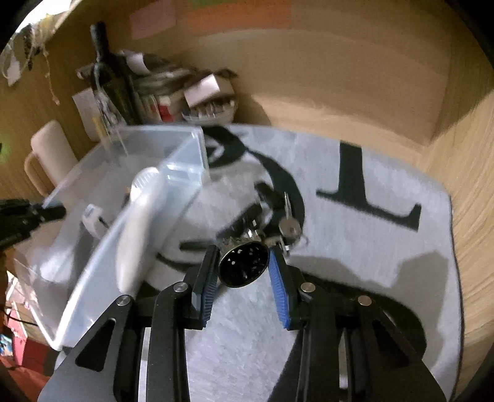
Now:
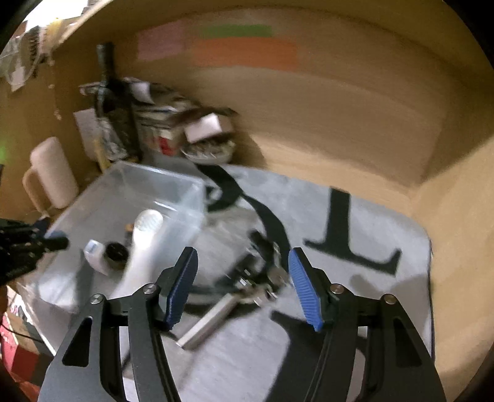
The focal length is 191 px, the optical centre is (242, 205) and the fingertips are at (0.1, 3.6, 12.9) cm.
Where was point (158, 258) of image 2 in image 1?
[157, 216]
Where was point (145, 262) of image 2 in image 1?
[143, 221]
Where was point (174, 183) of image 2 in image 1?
[173, 138]
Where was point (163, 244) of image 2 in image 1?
[162, 202]
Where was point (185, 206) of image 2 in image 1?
[185, 162]
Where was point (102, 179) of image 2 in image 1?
[99, 146]
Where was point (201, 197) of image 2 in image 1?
[202, 149]
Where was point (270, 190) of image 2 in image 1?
[276, 145]
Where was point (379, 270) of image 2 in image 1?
[399, 223]
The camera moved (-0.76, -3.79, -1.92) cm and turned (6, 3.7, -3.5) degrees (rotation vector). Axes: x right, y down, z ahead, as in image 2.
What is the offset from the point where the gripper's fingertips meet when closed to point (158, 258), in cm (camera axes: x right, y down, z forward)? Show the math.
In image 1: (157, 216)
Lens distortion: too large to triangulate
Depth ~ 20.9 cm
Right of the camera ~ -10.1 cm
Down from the camera ~ 6.3 cm
From the fingertips = (right, down, depth) - fingertips = (-10.1, 6.3, 20.9) - (0.1, 3.6, 12.9) = (-10.2, 2.7, 8.0) cm
Between the fingers? no
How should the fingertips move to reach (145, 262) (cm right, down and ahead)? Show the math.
In image 1: (143, 221)
Lens distortion: too large to triangulate
Depth ~ 19.1 cm
Right of the camera ~ -11.0 cm
Down from the camera ~ 6.5 cm
From the fingertips = (right, down, depth) - fingertips = (-11.0, 6.5, 19.1) - (0.1, 3.6, 12.9) = (-11.1, 2.9, 6.2) cm
Between the fingers? no
